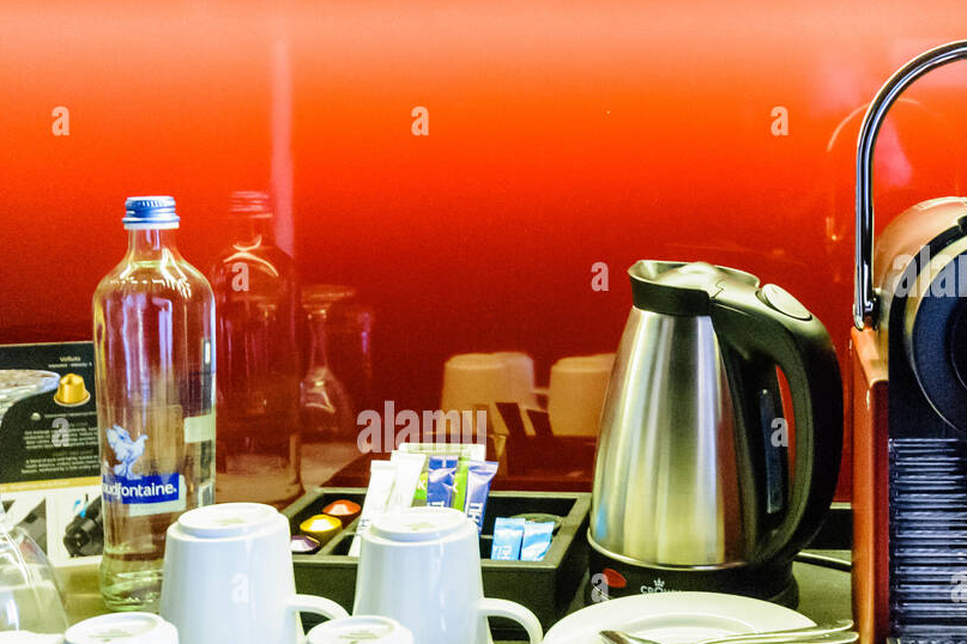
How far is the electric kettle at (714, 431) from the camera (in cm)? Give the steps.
Opposite edges: (714, 264), (714, 591)
Physical size ≈ 26.6 cm
Apparent size = 591 - 264 = 327 px
Focal length ≈ 1370 px
Depth = focal length × physical size / apparent size = 1370 × 26.6 / 327 = 111.4 cm
